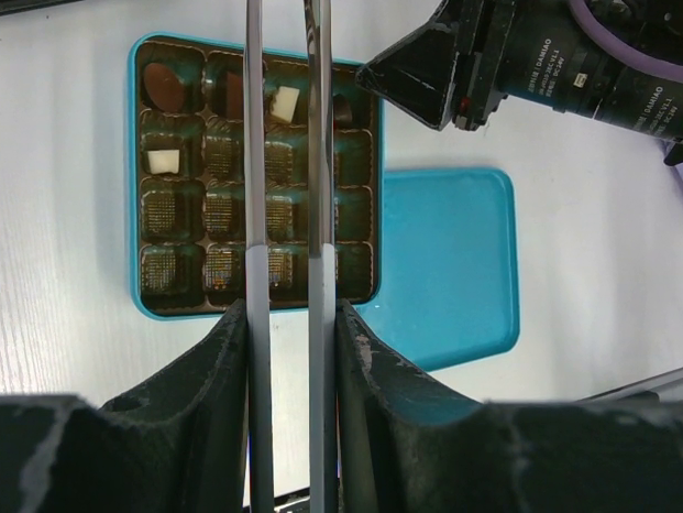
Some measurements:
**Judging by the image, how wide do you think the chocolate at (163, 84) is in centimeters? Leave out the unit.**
2.4

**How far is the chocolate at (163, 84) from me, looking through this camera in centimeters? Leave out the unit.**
31.1

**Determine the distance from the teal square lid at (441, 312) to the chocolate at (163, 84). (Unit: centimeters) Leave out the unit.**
31.6

